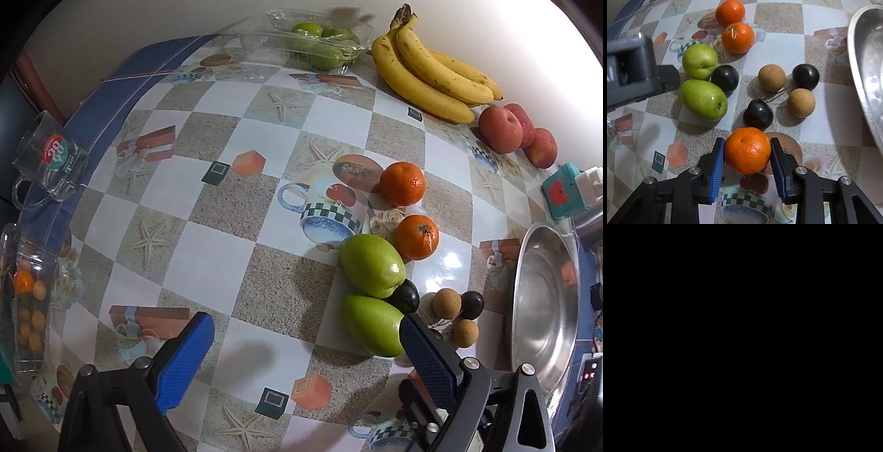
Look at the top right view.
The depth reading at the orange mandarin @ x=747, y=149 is 104 millimeters.
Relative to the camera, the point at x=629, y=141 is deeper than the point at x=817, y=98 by 42 millimeters.
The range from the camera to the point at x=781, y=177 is 75 millimeters.
